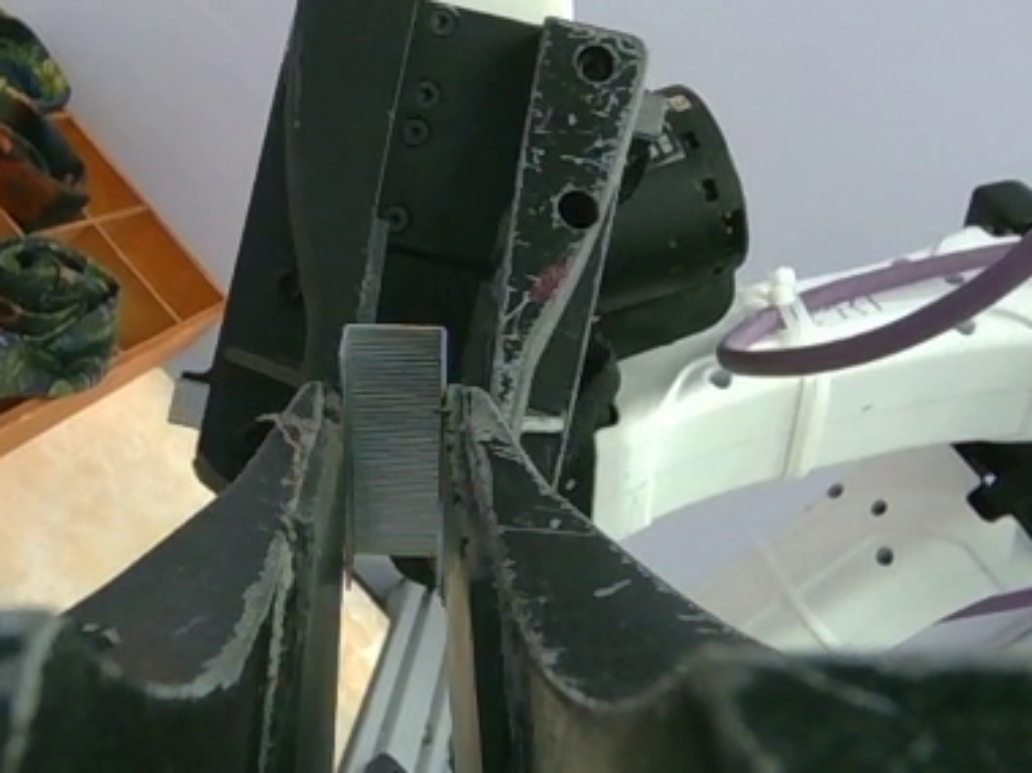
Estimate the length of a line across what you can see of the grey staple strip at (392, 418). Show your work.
Real span ≈ 2.8 cm
Opposite edges: (392, 325), (392, 556)
Span in the image = 556 - 325 = 231 px
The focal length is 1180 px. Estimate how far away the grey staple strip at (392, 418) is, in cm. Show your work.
Depth = focal length * real span / span in the image = 1180 * 2.8 / 231 = 14.3 cm
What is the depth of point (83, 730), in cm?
3.6
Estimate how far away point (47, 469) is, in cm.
60.2
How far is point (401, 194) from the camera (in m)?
0.233
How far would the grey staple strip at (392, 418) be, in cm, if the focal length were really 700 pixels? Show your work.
Depth = focal length * real span / span in the image = 700 * 2.8 / 231 = 8.5 cm
